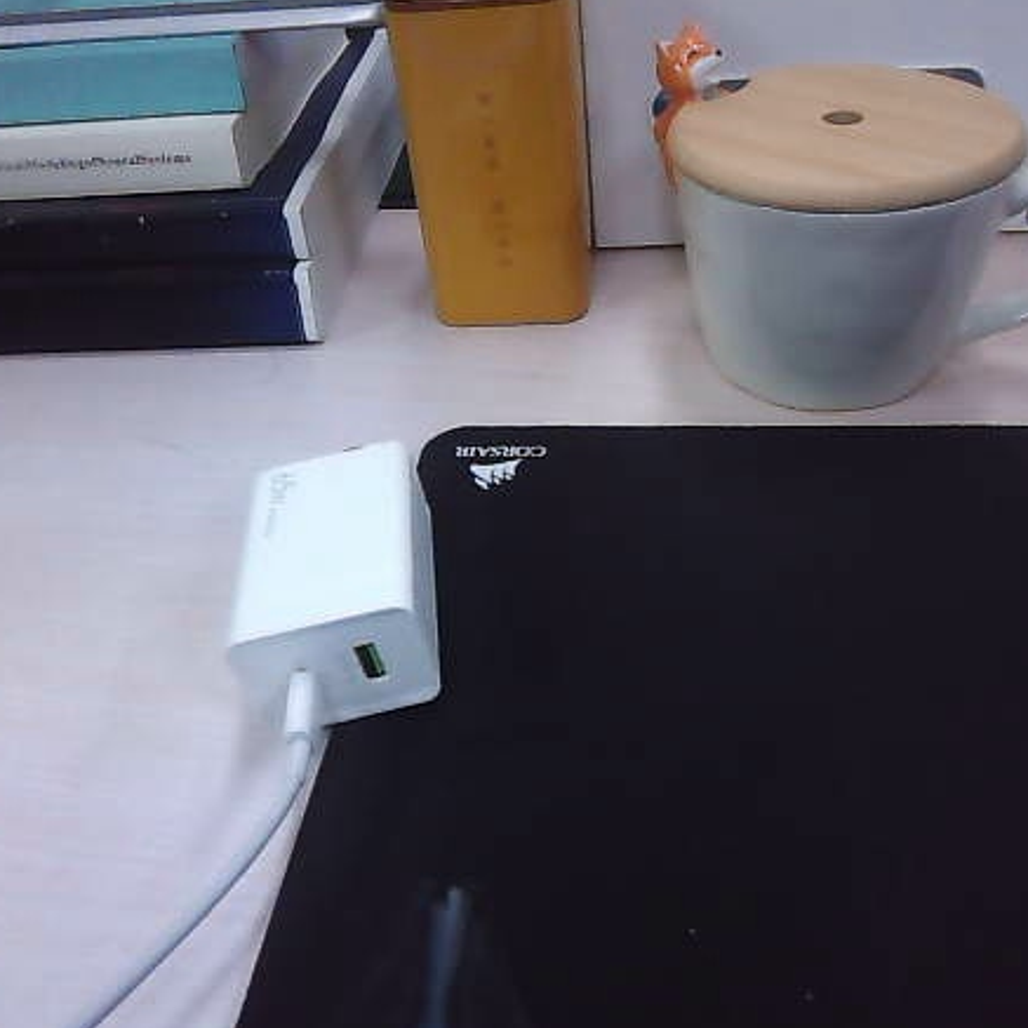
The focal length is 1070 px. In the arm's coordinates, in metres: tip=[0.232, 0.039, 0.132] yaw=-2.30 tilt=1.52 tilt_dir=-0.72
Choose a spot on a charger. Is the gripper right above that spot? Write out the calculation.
Charger: at (337, 572)
Going straight down, the gripper lands: below the image
Offset right in the image ≈ -0.049 m
Offset up in the image ≈ 0.137 m
Image right, in the arm's axes = (cos(yaw), sin(yaw)) = (cos(-2.30), sin(-2.30)) = (-0.666, -0.746)
Image up, in the arm's axes = (-sin(yaw), cos(yaw)) = (0.746, -0.666)
Move = offset right × image right + offset up × image up = -0.049 × (-0.666, -0.746) + 0.137 × (0.746, -0.666) = (0.135, -0.055) m
Goal = tip + move = (0.232, 0.039) + (0.135, -0.055) = (0.367, -0.016) m
Length of the move = √(0.135² + (-0.055)²) = 0.146 m
Lined up (within 0.02 m)? 0.146 ≥ 0.02, so no
